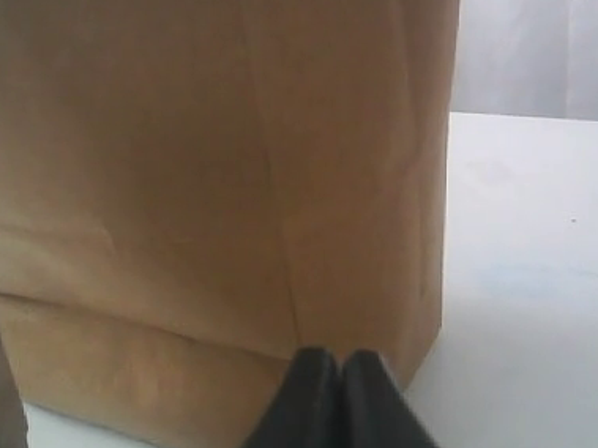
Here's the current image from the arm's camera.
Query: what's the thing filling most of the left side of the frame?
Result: a paper bag
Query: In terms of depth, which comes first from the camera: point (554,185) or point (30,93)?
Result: point (30,93)
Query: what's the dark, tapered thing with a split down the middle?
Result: It looks like the gripper's fingers.
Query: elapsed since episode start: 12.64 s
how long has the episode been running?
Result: It's been running for 12.64 s.
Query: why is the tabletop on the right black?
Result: it's not black, it's white
